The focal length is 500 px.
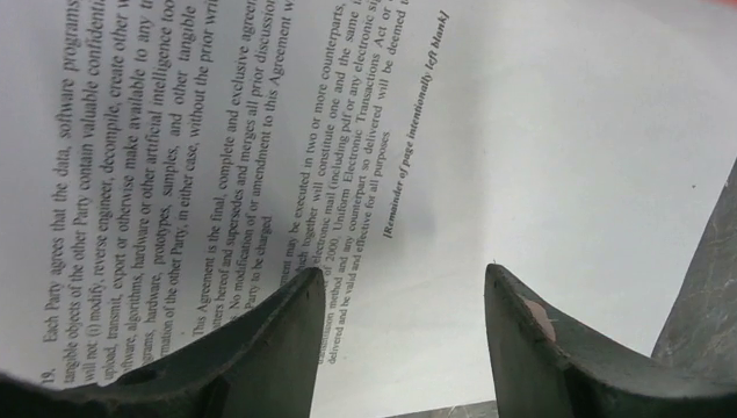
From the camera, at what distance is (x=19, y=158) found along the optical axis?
0.370 ft

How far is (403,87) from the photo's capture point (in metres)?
0.14

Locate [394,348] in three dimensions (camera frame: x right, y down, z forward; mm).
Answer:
(9, 49, 175)

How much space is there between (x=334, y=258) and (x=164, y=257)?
4.7 cm

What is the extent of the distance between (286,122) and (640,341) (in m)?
0.21

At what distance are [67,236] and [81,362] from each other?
3.5cm

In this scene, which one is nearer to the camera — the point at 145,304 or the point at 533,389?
the point at 533,389

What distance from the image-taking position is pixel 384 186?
15.1 cm

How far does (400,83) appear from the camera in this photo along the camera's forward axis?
14.1cm

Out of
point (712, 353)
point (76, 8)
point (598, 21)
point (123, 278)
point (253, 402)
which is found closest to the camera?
point (253, 402)

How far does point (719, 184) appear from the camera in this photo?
220 mm

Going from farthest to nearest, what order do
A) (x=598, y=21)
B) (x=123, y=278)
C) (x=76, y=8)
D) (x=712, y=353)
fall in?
(x=712, y=353)
(x=598, y=21)
(x=123, y=278)
(x=76, y=8)

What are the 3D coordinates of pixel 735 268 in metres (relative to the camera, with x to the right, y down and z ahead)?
(0.202, 0.033, 0.259)

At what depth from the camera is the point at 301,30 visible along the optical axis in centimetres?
12.6

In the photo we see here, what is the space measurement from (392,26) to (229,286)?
3.31 inches

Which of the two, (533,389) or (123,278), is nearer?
(533,389)

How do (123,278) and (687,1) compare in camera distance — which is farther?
(687,1)

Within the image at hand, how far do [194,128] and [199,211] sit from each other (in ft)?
0.07

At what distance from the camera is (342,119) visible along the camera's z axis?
138mm

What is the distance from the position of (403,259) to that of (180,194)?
0.232 feet

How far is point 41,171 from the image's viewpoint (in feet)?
0.38

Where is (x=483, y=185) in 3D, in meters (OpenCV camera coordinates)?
(0.039, -0.008, 0.166)

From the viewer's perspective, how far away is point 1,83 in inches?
4.22
